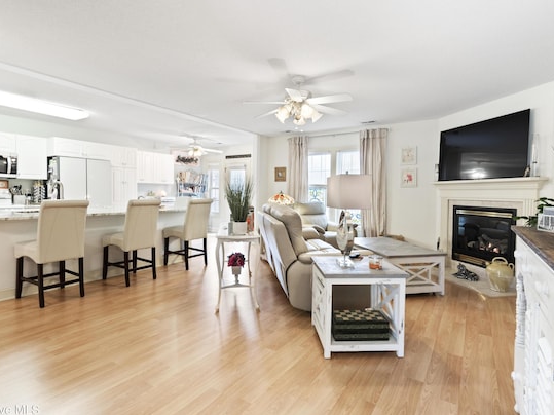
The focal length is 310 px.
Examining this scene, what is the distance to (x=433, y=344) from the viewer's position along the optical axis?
7.88 ft

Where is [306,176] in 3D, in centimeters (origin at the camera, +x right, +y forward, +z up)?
(62, 654, 65)

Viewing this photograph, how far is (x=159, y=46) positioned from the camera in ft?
9.01

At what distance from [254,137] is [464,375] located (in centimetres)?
570

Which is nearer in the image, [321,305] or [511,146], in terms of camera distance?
[321,305]

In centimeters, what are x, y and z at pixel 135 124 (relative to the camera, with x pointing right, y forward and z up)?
(-267, 593, 155)

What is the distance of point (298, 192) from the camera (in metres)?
6.54

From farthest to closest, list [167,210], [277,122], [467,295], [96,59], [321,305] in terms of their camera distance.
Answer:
[277,122] > [167,210] > [467,295] > [96,59] > [321,305]

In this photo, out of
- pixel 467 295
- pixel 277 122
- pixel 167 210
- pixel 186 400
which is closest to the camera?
pixel 186 400

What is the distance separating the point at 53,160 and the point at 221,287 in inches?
179

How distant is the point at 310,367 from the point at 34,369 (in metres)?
1.77

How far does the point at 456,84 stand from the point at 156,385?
13.6ft

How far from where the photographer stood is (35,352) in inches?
86.3

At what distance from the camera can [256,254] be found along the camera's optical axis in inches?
115

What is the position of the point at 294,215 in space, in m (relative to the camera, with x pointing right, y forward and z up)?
(0.16, 2.91, -0.07)

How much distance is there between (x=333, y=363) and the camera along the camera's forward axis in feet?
6.98

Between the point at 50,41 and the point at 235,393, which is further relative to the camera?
the point at 50,41

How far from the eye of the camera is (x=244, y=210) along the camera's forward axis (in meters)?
3.06

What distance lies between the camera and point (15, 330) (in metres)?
2.53

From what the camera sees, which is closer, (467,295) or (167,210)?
(467,295)

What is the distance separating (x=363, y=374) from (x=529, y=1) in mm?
2631

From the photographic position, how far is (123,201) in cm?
679

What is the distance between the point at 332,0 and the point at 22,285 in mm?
3904
